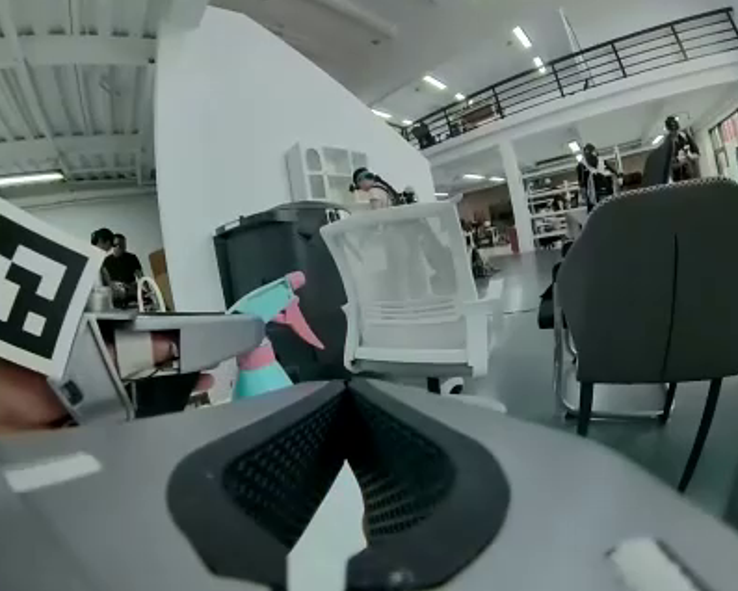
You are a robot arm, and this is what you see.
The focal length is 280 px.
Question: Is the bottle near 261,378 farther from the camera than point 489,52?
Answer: No.

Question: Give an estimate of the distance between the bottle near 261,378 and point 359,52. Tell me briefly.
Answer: The distance is about 7.70 meters.

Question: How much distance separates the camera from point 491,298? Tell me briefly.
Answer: Roughly 0.83 meters from the viewpoint.

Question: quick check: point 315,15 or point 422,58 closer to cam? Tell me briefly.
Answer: That would be point 315,15.

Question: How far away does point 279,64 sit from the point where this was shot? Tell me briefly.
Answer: Estimated at 2.34 meters.

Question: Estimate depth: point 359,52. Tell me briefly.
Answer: Close to 5.22 meters.

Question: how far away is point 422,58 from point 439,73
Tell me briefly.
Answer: Somewhere around 0.86 meters.

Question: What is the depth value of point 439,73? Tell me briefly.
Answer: I'd say 5.37 meters.

